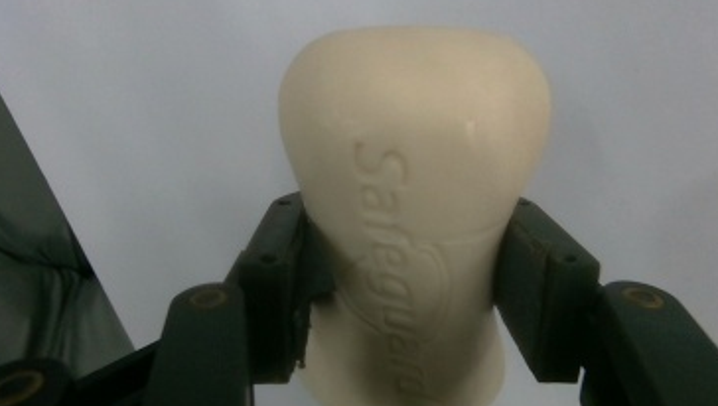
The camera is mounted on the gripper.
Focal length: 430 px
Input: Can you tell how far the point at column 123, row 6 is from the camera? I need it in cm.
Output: 13.9 cm.
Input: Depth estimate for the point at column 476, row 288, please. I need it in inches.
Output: 3.4 in.
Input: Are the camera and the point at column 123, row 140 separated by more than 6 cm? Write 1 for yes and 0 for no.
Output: 1
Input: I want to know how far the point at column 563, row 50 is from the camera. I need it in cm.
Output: 13.9 cm.
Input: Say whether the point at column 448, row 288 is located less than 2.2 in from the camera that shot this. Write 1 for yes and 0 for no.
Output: 0
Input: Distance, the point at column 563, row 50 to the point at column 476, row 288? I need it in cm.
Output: 9.6 cm.
